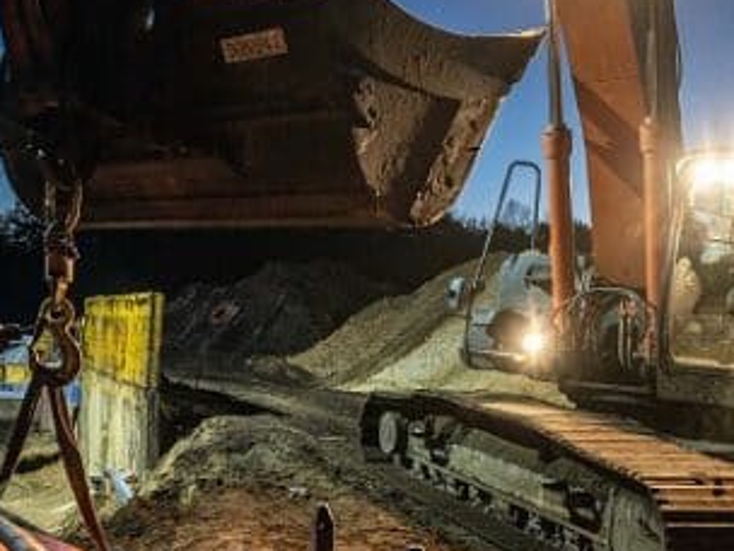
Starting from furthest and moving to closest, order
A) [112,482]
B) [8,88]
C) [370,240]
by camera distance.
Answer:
[370,240] → [112,482] → [8,88]

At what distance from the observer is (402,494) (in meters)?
9.07

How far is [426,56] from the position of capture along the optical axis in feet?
8.94

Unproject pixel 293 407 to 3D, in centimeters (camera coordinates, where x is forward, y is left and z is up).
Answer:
(1723, 136, -241)

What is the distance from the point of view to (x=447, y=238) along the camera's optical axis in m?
38.5

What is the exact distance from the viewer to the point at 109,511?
11.0 metres

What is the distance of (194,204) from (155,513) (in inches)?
240

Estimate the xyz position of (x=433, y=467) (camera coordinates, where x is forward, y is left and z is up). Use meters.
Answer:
(9.52, -0.65, -1.92)

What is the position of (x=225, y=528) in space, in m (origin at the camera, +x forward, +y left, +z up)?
(7.32, 1.11, -1.98)

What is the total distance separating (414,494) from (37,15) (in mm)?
7266

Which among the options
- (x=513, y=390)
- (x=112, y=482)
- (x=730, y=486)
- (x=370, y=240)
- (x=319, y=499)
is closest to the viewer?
(x=730, y=486)

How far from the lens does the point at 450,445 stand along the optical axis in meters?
9.17

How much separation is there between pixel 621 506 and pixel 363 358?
21387 mm

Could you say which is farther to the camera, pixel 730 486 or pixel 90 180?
pixel 730 486

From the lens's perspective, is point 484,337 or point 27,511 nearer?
point 484,337

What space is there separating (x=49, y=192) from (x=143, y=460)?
8802 millimetres

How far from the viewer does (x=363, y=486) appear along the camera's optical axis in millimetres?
8962

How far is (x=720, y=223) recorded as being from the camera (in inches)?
311

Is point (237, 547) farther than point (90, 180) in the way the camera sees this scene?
Yes

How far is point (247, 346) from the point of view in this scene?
3330 cm

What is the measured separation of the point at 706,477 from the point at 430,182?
155 inches

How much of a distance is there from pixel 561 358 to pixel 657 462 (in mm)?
2050

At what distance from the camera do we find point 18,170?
3.17m
